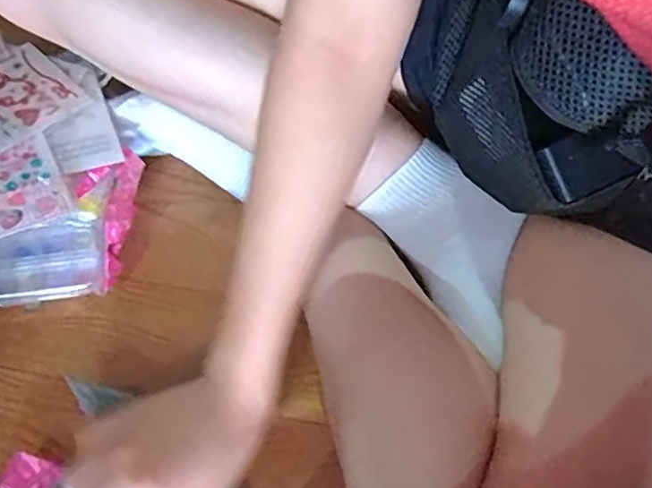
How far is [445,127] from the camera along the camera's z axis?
42.6 centimetres

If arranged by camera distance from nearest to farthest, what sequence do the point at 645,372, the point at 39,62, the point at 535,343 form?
the point at 645,372 < the point at 535,343 < the point at 39,62

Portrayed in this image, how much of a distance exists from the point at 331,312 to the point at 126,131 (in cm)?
21.3

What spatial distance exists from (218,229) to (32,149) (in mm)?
145

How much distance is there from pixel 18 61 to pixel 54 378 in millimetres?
232

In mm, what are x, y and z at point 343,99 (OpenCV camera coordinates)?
(9, -76, 326)

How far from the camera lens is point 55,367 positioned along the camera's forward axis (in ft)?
1.42

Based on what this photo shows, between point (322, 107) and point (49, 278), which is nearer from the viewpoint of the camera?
point (322, 107)

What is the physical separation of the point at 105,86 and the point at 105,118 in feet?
0.12

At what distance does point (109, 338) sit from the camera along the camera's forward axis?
1.469 ft

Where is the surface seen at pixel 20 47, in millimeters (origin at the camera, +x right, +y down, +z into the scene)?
(-229, -147, 466)

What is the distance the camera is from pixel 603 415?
0.31 meters

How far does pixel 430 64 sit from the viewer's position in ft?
1.39

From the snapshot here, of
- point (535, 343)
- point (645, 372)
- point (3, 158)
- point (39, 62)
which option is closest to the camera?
point (645, 372)

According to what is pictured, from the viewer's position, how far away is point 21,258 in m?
0.45

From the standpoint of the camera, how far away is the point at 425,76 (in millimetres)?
427

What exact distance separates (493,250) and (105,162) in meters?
0.28

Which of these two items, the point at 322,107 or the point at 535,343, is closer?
the point at 322,107

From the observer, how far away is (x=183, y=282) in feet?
1.56

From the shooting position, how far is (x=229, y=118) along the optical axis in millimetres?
434

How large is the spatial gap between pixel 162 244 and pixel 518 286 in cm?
26.9

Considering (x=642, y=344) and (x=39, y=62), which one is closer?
(x=642, y=344)

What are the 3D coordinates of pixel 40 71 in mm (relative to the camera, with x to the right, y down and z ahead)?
(-209, -127, 457)
